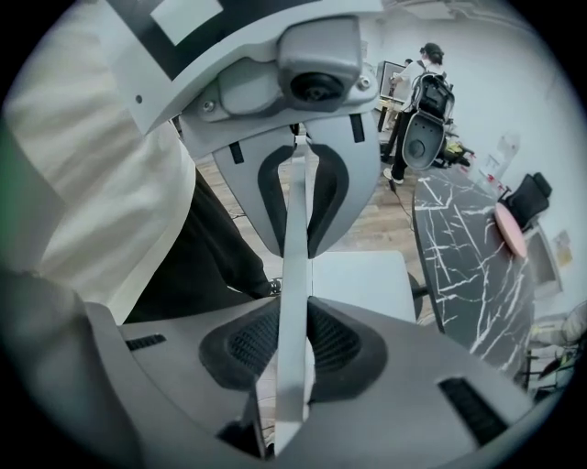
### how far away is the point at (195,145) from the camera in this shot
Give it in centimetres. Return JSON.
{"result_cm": 10.8}

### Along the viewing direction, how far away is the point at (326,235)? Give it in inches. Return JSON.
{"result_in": 5.0}

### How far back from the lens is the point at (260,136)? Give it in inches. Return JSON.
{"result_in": 4.2}

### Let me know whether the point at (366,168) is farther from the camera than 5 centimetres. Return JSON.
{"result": true}

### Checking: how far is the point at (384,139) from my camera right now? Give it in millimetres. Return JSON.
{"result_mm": 1767}

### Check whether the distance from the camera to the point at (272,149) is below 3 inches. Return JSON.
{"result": false}

